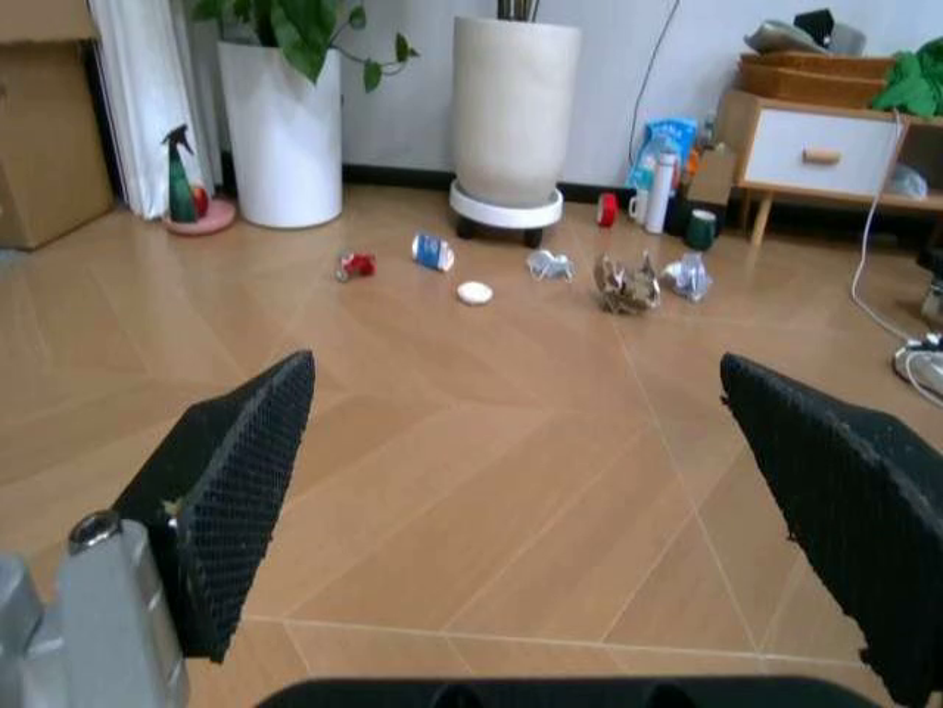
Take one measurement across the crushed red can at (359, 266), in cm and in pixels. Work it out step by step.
True span ≈ 10.5 cm
Opposite edges: (338, 266), (374, 266)
Span in pixels = 374 - 338 = 36 px
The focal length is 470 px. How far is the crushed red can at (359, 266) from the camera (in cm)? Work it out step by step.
Distance from the camera = focal length * true span / span in pixels = 470 * 10.5 / 36 = 137.1 cm
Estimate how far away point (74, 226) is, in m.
1.456
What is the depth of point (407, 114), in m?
1.957
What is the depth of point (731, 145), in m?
1.781
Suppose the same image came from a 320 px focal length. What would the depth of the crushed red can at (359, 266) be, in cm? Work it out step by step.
Distance from the camera = focal length * true span / span in pixels = 320 * 10.5 / 36 = 93.3 cm
